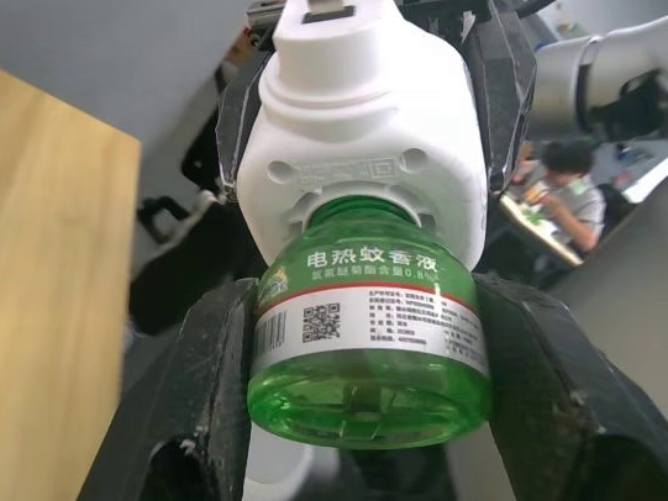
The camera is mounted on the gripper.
> Pick the farther one: the spot at (319, 365) or the spot at (78, 246).
the spot at (78, 246)
> I'm checking: the green liquid bottle at pixel (371, 342) further than 3.2 centimeters from the camera?
yes
> The spot at (625, 400) or the spot at (463, 223): which one is farther away from the camera?
the spot at (463, 223)
> How far does the camera sit from the spot at (233, 288), in cm?
about 8.2 centimeters
> How far away does the spot at (651, 244) sit from the point where this was shot, in cm?
about 26.9 centimeters
> How far from the camera would you say the spot at (238, 357) is, in cm?
about 7.4 centimeters
> If you stretched a string from the spot at (238, 357) straight to the green liquid bottle at pixel (371, 342), how long would it be, in cm?
about 2.1 centimeters
